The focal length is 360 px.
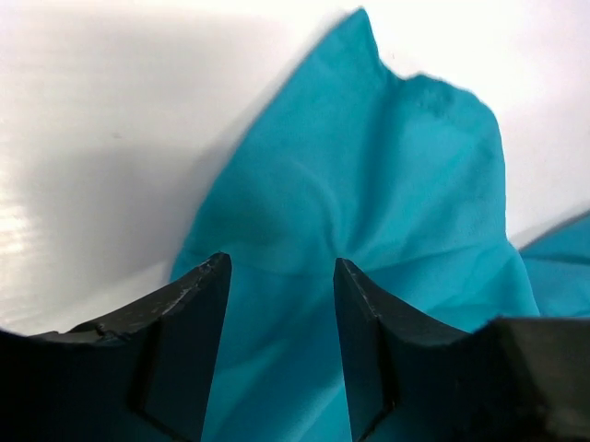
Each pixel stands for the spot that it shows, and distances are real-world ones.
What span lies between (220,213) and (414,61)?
0.473 ft

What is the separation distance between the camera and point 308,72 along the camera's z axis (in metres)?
0.173

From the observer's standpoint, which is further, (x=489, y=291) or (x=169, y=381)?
(x=489, y=291)

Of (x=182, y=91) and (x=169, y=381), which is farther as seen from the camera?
(x=182, y=91)

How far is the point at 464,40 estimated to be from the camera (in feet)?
0.749

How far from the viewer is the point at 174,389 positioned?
0.086 m

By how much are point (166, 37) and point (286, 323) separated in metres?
0.134

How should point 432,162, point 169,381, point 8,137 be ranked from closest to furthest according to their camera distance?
point 169,381
point 8,137
point 432,162

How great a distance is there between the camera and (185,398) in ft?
0.311

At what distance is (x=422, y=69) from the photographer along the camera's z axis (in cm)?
21.3

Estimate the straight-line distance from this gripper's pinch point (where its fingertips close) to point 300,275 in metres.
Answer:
0.031

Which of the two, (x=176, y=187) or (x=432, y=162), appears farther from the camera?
(x=432, y=162)

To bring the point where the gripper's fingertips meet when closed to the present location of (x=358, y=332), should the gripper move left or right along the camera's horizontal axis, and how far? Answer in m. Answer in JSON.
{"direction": "right", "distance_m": 0.022}

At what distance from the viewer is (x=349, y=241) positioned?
0.184m

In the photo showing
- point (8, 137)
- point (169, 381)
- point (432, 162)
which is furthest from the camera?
point (432, 162)

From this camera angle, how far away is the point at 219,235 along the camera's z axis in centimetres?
16.2

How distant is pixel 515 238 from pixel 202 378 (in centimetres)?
28.1

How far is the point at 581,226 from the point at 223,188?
0.340 metres

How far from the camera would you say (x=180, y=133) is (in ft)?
0.485

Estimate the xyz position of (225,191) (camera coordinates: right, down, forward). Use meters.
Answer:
(-0.031, -0.014, 0.160)

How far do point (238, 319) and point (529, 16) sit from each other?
11.52 inches

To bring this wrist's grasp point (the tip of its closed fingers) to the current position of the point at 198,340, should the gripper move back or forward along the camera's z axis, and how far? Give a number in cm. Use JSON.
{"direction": "back", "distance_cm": 4.3}

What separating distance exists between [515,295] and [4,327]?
245 millimetres

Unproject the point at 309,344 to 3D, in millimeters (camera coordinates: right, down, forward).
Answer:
(7, 57, 172)

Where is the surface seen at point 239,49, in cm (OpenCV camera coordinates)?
(-2.4, -7.6, 15.5)

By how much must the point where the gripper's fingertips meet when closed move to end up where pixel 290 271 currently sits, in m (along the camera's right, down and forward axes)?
(0.004, 0.006, 0.026)

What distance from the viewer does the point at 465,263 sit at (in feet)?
0.629
